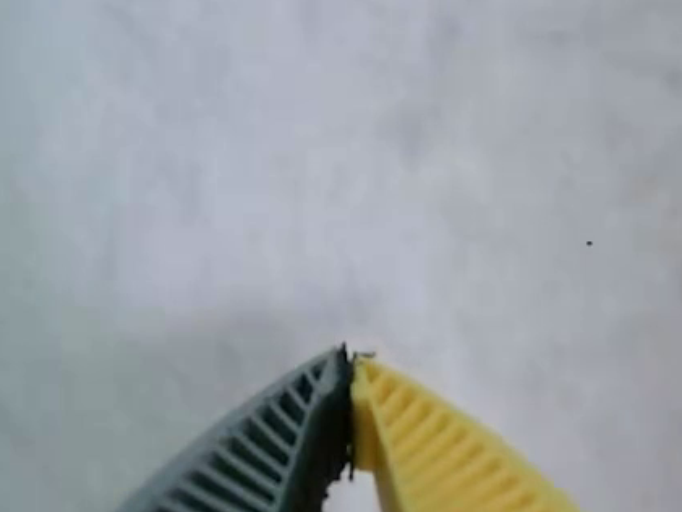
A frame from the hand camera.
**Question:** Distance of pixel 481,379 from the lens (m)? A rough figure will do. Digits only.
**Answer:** 0.14

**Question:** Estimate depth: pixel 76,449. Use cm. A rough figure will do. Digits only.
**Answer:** 14

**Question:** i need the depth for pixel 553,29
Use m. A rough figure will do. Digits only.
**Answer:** 0.15

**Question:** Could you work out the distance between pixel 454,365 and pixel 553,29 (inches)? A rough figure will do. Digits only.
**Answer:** 3

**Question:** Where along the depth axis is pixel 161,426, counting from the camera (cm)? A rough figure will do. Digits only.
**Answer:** 14

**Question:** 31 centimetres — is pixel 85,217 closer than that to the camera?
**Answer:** yep

